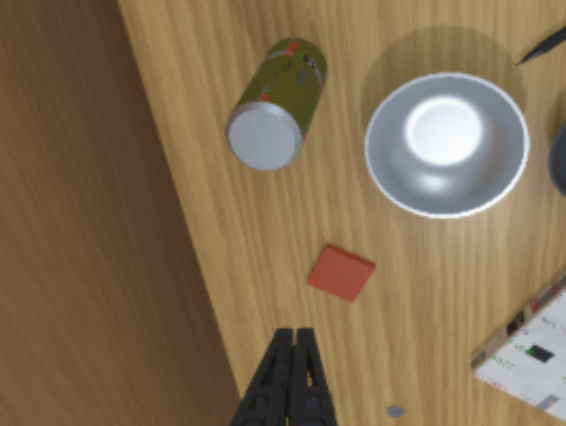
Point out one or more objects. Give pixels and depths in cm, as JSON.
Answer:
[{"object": "can", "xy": [278, 107], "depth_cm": 41.3}, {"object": "tile", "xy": [340, 272], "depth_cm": 63.9}, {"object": "bowl", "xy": [446, 145], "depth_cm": 53.9}]

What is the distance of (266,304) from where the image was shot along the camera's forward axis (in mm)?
697

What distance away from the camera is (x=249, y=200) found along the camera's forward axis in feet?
2.037

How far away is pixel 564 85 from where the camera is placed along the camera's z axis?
0.491 meters

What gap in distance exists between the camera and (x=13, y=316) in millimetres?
523
